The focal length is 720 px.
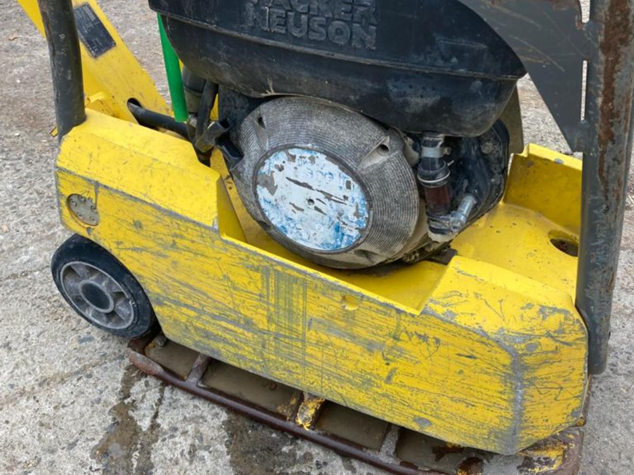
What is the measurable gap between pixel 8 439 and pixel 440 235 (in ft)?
3.81

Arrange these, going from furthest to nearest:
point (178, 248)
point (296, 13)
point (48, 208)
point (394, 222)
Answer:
point (48, 208) > point (178, 248) > point (394, 222) > point (296, 13)

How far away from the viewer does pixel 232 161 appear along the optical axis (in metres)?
1.40

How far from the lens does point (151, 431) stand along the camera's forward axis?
5.78 ft

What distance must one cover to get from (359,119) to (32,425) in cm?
115

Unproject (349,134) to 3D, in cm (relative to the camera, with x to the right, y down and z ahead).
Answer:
(5, -17, 122)

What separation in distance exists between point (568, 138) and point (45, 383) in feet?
4.73

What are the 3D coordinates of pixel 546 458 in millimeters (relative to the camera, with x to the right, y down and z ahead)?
(500, 480, 1598)

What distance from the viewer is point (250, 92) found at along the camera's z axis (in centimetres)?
128

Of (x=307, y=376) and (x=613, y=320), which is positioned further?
(x=613, y=320)

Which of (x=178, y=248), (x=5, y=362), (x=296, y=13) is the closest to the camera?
(x=296, y=13)

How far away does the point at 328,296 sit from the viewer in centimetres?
142

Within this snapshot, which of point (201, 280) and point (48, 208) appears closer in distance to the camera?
point (201, 280)

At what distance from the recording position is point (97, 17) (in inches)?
75.9

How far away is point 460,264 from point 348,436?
566 mm

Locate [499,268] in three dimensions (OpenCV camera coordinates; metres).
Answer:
(0.34, 0.06, 1.37)

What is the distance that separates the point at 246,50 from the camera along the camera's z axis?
119cm

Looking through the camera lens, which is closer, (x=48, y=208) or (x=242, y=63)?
(x=242, y=63)

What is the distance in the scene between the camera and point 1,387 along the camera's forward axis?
185 cm

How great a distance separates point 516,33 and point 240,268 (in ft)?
2.49

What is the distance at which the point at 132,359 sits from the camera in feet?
5.99

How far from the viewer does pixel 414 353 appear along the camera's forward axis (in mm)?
1411

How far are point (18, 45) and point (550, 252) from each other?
8.75ft
